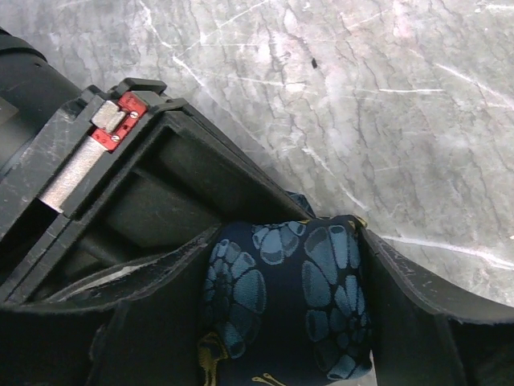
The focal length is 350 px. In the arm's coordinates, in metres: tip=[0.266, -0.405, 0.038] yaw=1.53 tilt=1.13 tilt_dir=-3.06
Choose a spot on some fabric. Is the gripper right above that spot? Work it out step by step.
Fabric: pixel (287, 326)
Where the gripper would land: (307, 241)
Offset right in the picture: about 0.007 m (measured in the arm's xy plane; from this camera angle, the point appears left of the landing spot)
Offset up in the picture: about -0.033 m
Picture right, in the arm's axes = (cos(yaw), sin(yaw)) = (cos(1.53), sin(1.53)) = (0.041, 0.999)
Picture up, in the arm's axes = (-sin(yaw), cos(yaw)) = (-0.999, 0.041)
Move = offset right * picture right + offset up * picture up = 0.007 * (0.041, 0.999) + (-0.033) * (-0.999, 0.041) = (0.033, 0.006) m
Target = tip + move = (0.266, -0.405) + (0.033, 0.006) = (0.299, -0.399) m
Distance to move = sqrt(0.033^2 + 0.006^2) = 0.034 m
Lined up (within 0.02 m)? 0.034 >= 0.02, so no
